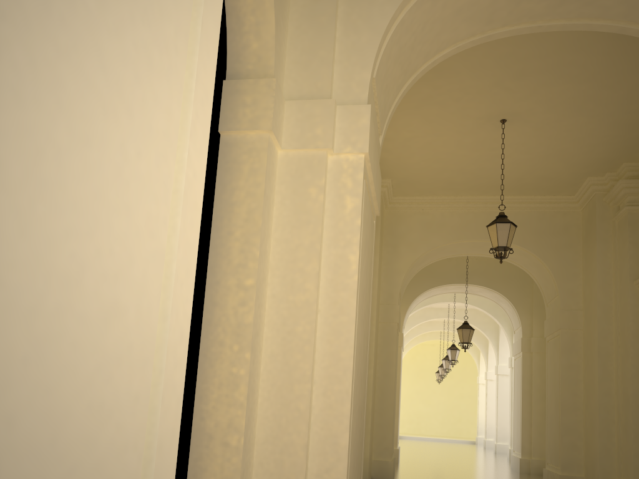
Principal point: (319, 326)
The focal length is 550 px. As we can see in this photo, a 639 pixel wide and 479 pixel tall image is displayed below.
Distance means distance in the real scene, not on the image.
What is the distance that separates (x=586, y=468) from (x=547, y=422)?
176 cm

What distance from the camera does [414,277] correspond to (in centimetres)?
1740

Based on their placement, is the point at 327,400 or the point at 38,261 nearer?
the point at 38,261

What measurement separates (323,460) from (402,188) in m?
9.56

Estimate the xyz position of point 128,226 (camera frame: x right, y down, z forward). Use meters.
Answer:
(-0.32, -0.17, 0.92)

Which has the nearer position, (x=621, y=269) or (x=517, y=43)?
(x=517, y=43)

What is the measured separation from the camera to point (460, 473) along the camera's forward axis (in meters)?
14.7

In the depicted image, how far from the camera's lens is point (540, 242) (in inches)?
492

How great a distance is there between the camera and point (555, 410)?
12300 mm

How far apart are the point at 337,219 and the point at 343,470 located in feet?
6.49

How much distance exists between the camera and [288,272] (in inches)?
171

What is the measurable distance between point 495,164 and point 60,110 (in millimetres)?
11454

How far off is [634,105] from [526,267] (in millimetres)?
5210

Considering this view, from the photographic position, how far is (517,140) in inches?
395

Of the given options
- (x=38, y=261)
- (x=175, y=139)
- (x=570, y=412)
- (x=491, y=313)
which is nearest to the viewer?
(x=38, y=261)

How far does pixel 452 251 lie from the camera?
13.7 m

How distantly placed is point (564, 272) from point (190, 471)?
10801 millimetres

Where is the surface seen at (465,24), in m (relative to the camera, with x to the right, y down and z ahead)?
(1.49, -3.08, 5.57)

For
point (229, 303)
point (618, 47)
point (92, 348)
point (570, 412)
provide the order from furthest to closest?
point (570, 412), point (618, 47), point (229, 303), point (92, 348)

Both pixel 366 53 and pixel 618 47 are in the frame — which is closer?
pixel 366 53

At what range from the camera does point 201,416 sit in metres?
3.95

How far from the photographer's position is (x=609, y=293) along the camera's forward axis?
11110mm

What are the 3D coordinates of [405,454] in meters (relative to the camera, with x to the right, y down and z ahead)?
(3.19, 4.74, 20.16)
